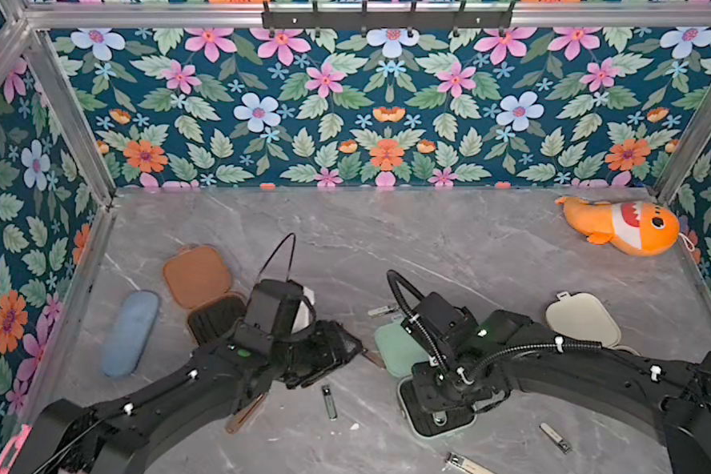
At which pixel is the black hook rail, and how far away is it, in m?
(363, 19), 0.940 m
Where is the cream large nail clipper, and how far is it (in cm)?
(458, 462), 86.7 cm
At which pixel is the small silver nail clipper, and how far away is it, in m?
(556, 437), 0.892 m
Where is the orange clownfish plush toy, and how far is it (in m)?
(633, 226), 1.057 m
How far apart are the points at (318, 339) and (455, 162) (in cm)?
57.0
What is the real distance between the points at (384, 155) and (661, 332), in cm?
61.0
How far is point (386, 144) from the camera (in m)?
1.174
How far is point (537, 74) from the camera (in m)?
1.067
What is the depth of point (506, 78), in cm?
106.8
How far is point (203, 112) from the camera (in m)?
1.116
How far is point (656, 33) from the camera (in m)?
0.990
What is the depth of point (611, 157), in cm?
120.8
